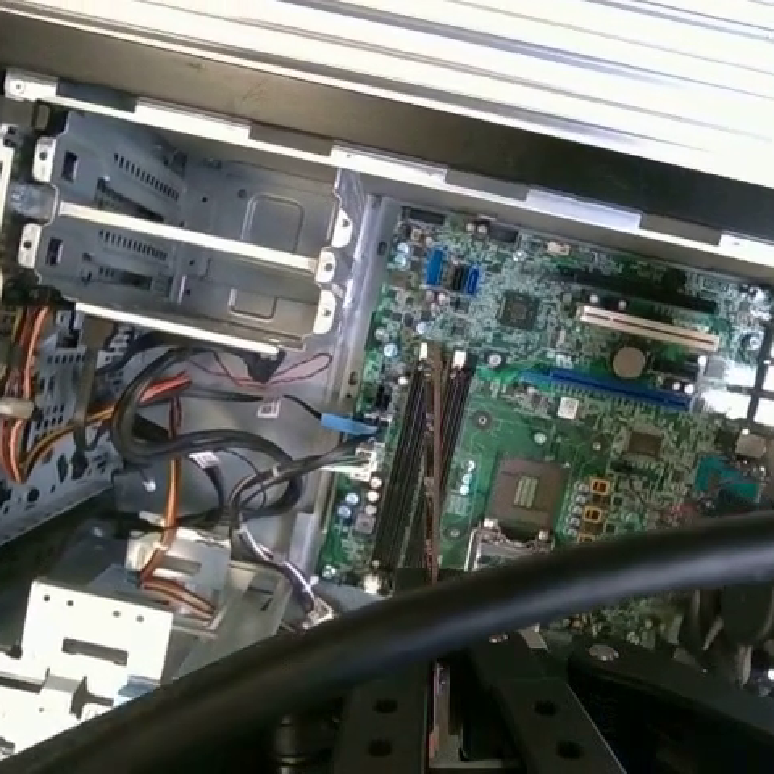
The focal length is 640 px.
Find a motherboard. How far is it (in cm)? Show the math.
Location: (549, 379)
Endpoints: (360, 389), (760, 476)
Span in pixels = √((760 − 360)² + (476 − 389)²) = 409 px
Real span ≈ 24.8 cm
Distance from the camera = focal length × real span / span in pixels = 640 × 24.8 / 409 = 38.8 cm
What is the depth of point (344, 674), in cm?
8.8
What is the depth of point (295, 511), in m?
0.419
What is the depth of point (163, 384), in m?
0.363
